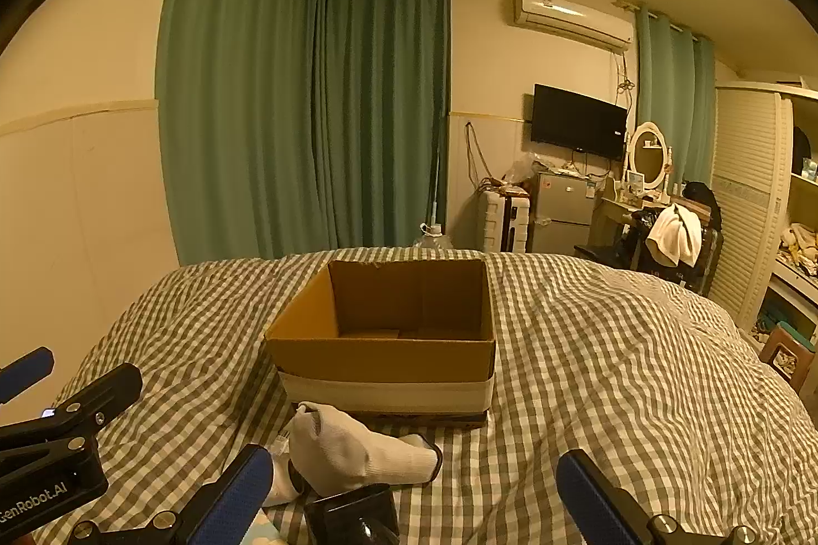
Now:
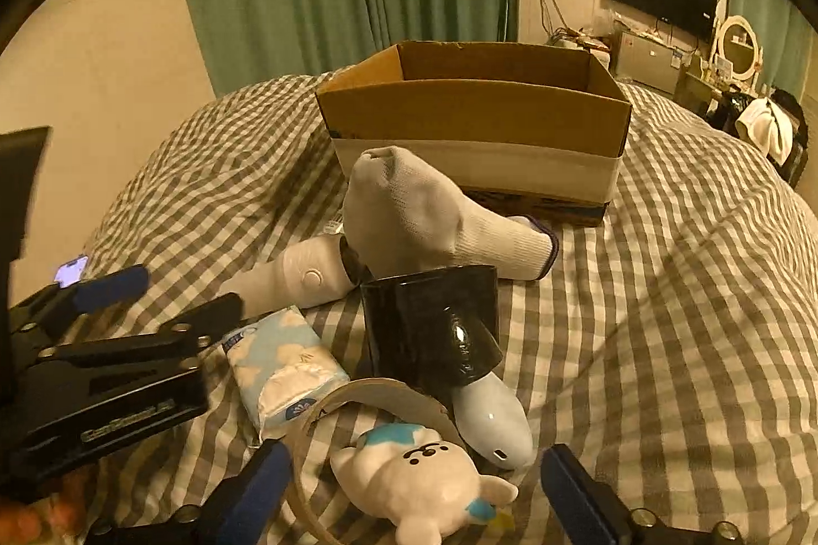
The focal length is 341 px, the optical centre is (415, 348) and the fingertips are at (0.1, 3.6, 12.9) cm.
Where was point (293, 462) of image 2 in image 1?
out of view
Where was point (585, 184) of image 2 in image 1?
[466, 402]
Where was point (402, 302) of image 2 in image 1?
[328, 519]
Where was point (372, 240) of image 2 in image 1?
[309, 468]
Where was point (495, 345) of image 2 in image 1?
[393, 536]
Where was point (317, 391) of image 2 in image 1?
out of view
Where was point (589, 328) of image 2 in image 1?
[469, 513]
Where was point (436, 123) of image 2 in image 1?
[353, 367]
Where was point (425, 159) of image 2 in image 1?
[343, 407]
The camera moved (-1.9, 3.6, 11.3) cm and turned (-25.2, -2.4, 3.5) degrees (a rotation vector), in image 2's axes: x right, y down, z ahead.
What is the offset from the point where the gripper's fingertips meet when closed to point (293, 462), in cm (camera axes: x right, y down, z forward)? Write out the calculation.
Same point in image 1: out of view, so can't triangulate
Depth by eye: about 11.5 cm
Right of the camera: about -4.5 cm
Down from the camera: about 4.2 cm
Offset = (right, down, depth) - fingertips = (-4.5, 4.2, 11.5) - (0.1, 3.6, 12.9) = (-4.6, 0.6, -1.4) cm
Is that point where the fingertips would close? maybe
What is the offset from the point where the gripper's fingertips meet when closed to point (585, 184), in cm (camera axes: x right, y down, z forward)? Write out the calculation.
Same point in image 1: (466, 402)
Lens distortion: too large to triangulate
Depth by eye: about 20.1 cm
Right of the camera: about 12.1 cm
Down from the camera: about -11.7 cm
Offset = (right, down, depth) - fingertips = (12.1, -11.7, 20.1) - (0.1, 3.6, 12.9) = (12.0, -15.3, 7.2) cm
Is that point where the fingertips would close? no
